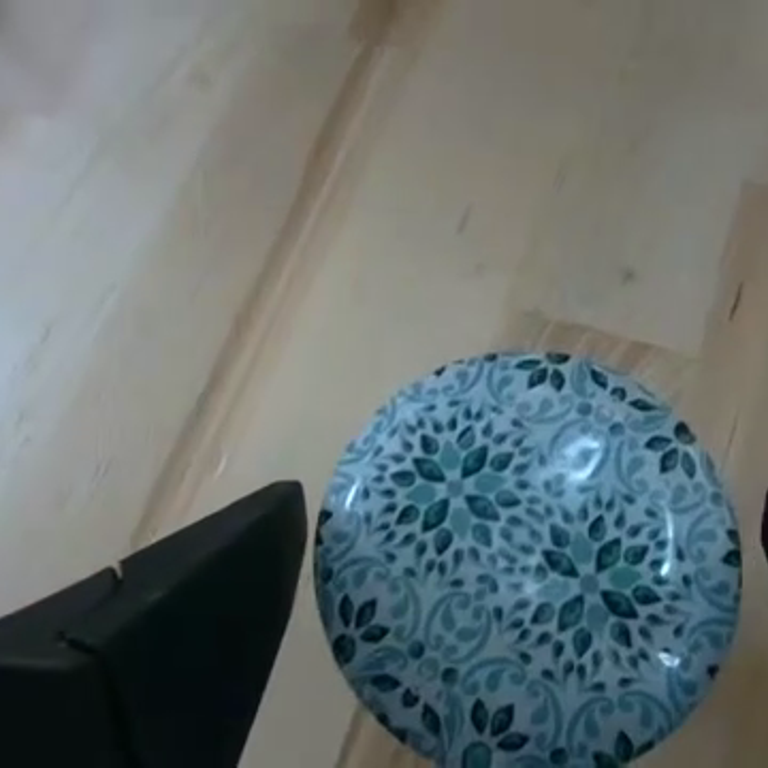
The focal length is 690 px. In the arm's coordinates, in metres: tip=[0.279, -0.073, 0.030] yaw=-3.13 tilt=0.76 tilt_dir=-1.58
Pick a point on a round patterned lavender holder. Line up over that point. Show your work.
Round patterned lavender holder: at (528, 557)
Where the gripper would land: (539, 511)
Error right in the image ≈ -0.002 m
Error up in the image ≈ -0.008 m
Image right, in the arm's axes = (cos(yaw), sin(yaw)) = (cos(-3.13), sin(-3.13)) = (-1.000, -0.012)
Image up, in the arm's axes = (-sin(yaw), cos(yaw)) = (0.012, -1.000)
Move = error right · image right + error up · image up = -0.002 · (-1.000, -0.012) + (-0.008) · (0.012, -1.000) = (0.002, 0.008) m
Target = tip + move = (0.279, -0.073) + (0.002, 0.008) = (0.281, -0.065) m
Length of the move = √(0.002² + 0.008²) = 0.008 m
Lined up to begin with (within 0.02 m)? 0.008 < 0.02, so yes
